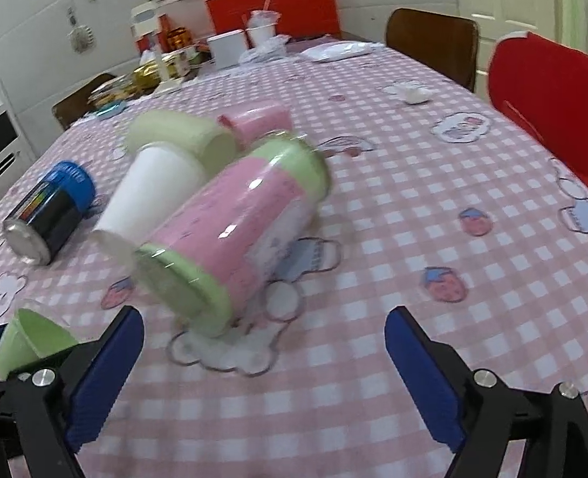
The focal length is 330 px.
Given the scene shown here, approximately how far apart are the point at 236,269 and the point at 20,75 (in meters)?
1.60

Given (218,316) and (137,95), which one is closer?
(218,316)

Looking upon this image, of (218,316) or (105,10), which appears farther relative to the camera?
(105,10)

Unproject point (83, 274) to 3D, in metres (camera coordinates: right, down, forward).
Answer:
(-0.184, 0.034, 0.251)

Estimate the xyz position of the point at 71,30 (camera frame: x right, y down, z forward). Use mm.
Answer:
(-877, -835, 916)

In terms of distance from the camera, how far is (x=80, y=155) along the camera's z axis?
1.610ft

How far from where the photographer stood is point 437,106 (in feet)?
1.24

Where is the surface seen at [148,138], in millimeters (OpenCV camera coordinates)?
(-136, -95, 283)

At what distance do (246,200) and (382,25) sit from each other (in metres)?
1.27

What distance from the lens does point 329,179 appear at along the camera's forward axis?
238 mm

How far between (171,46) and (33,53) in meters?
0.70

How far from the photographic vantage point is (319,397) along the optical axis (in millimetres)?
154

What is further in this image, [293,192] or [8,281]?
[8,281]

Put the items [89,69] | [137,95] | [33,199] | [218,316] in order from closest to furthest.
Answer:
[218,316] → [33,199] → [137,95] → [89,69]

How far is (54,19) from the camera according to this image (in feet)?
2.83

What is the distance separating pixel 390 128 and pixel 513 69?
1.180ft

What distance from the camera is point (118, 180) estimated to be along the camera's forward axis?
37.8 cm

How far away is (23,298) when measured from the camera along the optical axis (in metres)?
0.24

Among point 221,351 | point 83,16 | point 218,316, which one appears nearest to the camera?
point 218,316

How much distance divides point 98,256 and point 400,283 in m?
0.25

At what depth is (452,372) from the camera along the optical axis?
78 millimetres

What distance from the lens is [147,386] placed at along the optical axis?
0.17 metres

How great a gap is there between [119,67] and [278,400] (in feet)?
4.51
